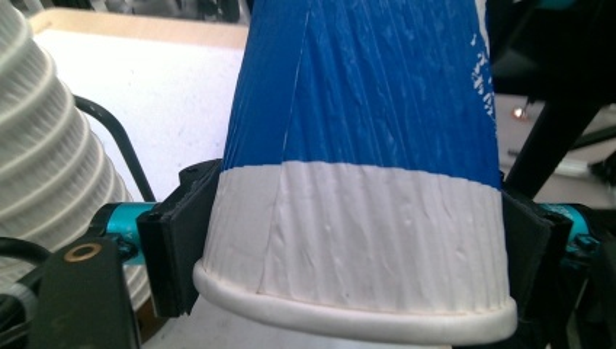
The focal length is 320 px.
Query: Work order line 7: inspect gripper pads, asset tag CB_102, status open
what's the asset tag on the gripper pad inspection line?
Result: The asset tag is CB_102.
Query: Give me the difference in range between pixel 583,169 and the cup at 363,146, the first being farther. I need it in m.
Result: Around 0.979 metres
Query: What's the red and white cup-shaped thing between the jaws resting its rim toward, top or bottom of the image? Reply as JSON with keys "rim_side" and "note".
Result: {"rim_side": "bottom", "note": "it is blue and white, not red and white"}
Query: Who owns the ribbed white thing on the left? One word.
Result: Unknown
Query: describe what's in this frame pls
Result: A blue and white paper-cup-like object with a rolled rim is held between two black gripper jaws, with a ribbed white object at the left and a pale surface behind.
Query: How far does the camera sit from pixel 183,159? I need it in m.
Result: Around 0.307 metres
